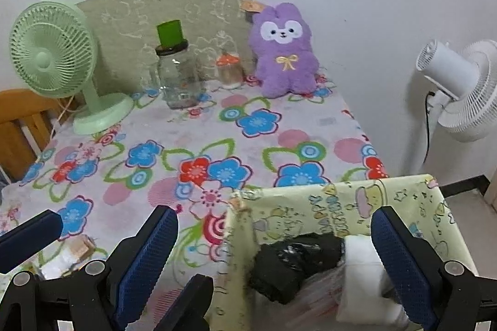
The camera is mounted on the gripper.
> With a horizontal ruler's zero at the left edge of the photo, which has the larger reading, the white fan @ [476, 81] or the purple plush bunny?
The white fan
> Would the white fan @ [476, 81] have to shift right in the image to move horizontally toward the green desk fan @ [51, 37]?
No
> Coming at the purple plush bunny from the side opposite the green desk fan @ [51, 37]: is that the right or left in the camera image?
Right
